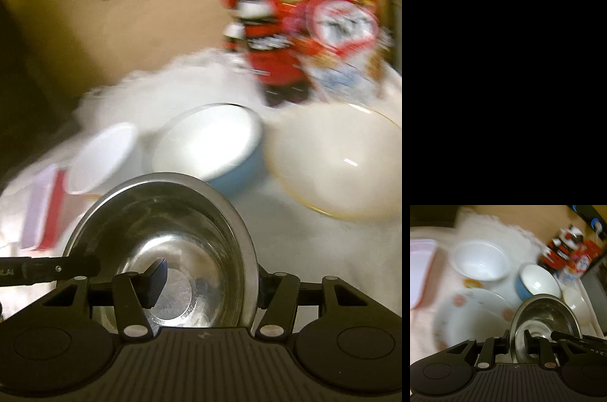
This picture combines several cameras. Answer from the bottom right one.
camera proximity the round stainless-steel bowl at [544, 314] vs the blue white-lined bowl at [536, 282]:
the round stainless-steel bowl
farther from viewpoint the flowered white plate at [480, 311] vs the point at [564, 251]:
the point at [564, 251]
more remote of the point at [529, 276] and the point at [542, 256]:
the point at [542, 256]
